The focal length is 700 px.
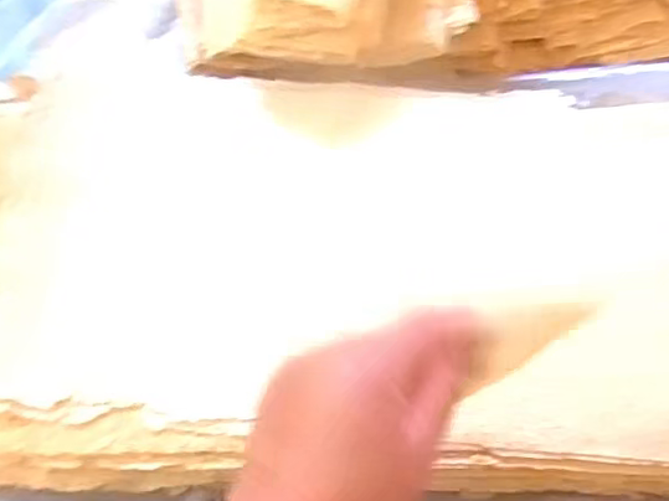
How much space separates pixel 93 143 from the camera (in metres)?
0.576

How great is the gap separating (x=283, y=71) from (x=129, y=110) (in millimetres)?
130

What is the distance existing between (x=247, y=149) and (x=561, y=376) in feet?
0.981

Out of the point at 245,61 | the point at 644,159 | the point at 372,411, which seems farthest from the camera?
the point at 245,61

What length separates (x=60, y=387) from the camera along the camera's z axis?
491 mm

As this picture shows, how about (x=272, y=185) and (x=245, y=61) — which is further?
(x=245, y=61)

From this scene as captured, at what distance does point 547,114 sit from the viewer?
541mm

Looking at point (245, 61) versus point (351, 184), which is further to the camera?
point (245, 61)

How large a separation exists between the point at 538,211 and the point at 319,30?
0.700 feet

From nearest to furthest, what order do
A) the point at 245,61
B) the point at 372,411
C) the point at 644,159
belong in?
the point at 372,411 < the point at 644,159 < the point at 245,61

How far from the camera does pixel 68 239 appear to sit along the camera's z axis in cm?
55.0

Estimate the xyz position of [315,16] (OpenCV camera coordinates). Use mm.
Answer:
(-8, -167, 546)

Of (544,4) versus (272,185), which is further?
(544,4)

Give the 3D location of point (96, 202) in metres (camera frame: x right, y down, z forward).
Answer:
(-0.171, -0.031, 0.561)

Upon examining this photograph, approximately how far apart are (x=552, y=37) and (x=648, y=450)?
39.7cm

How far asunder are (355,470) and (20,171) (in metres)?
0.404

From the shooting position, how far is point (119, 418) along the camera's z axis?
0.484m

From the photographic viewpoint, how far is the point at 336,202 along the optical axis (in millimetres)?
554

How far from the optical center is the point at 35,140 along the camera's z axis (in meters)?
0.577

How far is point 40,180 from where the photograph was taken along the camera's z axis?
568 mm

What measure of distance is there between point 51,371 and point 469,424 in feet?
0.931

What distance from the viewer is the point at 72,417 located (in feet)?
1.587

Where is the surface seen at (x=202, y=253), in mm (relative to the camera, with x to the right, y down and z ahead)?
(-94, 6, 546)
